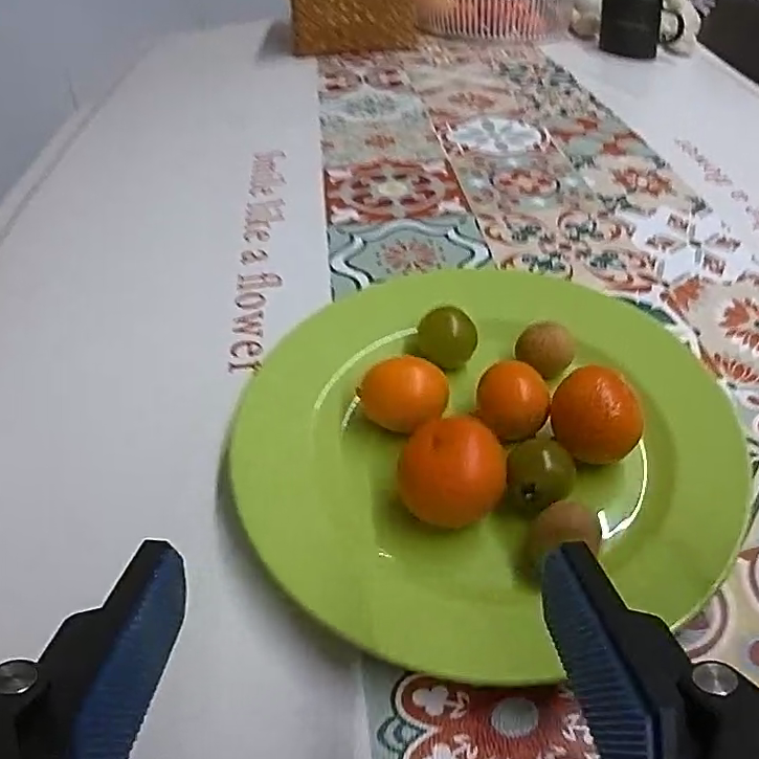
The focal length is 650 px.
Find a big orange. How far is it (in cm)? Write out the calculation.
Pixel: (452, 471)
Opposite edges: (451, 416), (451, 530)
Size in the image = 530 - 416 = 114 px
True size ~ 4.2 cm
Depth = focal length * true size / size in the image = 650 * 4.2 / 114 = 23.9 cm
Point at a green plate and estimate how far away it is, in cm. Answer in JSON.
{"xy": [372, 597], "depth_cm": 21.1}
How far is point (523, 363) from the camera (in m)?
0.27
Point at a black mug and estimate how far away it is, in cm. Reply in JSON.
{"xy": [630, 21], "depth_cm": 68.4}
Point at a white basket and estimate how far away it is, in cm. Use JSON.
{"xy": [492, 0], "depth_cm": 70.6}
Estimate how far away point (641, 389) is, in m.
0.28
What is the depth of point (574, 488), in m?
0.25
